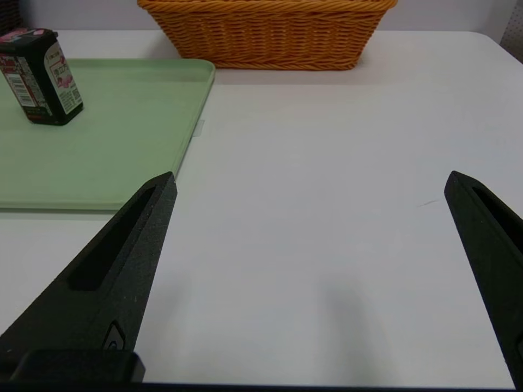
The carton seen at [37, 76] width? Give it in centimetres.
5.4 centimetres
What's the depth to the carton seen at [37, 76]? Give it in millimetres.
316 millimetres
